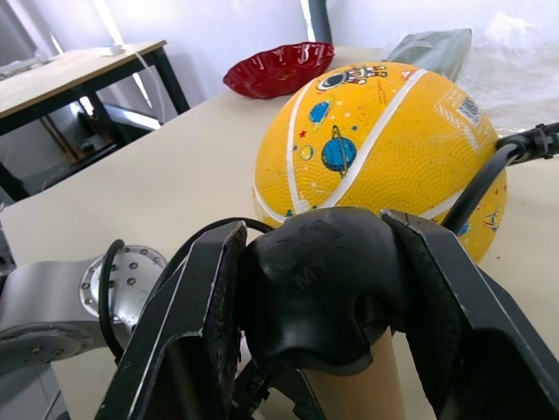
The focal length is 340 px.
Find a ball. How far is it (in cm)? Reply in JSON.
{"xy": [376, 136], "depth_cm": 19.5}
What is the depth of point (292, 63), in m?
0.811
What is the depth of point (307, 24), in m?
1.040
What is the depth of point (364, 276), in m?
0.069
